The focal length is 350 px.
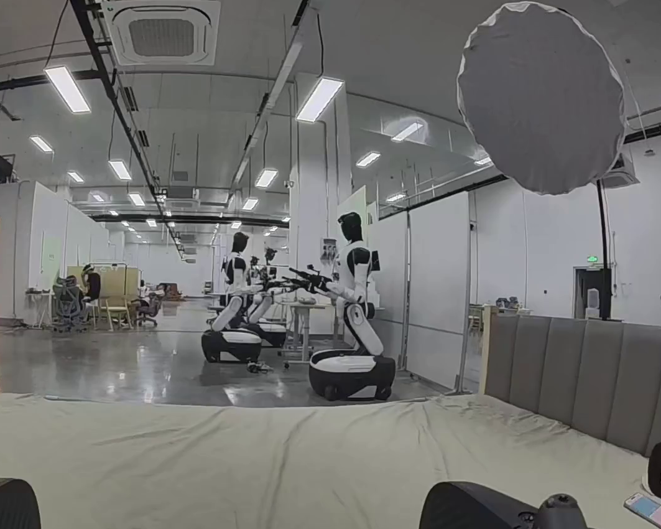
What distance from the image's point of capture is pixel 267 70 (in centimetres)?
646.9

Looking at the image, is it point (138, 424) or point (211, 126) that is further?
point (211, 126)

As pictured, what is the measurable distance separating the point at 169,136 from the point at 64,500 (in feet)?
32.233

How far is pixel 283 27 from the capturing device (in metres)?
5.189

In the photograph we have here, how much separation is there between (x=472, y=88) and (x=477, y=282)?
439.10 inches

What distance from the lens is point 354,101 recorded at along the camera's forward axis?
7840 millimetres

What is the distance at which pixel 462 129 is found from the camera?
8.975 meters

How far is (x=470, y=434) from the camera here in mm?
960

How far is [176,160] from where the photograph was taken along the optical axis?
28.575 ft

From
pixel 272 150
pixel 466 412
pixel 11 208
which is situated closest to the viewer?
pixel 466 412

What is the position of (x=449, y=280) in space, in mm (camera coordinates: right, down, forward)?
(1115, 120, 3227)

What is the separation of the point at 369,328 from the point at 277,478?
2.419 meters

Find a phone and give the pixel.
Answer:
[654, 510]

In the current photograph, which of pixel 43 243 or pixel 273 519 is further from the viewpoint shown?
pixel 43 243

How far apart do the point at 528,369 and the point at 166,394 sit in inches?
102.78

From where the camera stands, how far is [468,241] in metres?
3.000

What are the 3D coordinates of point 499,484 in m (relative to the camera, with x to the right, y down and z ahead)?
(0.408, 0.452, 0.642)

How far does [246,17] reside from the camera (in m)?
4.862
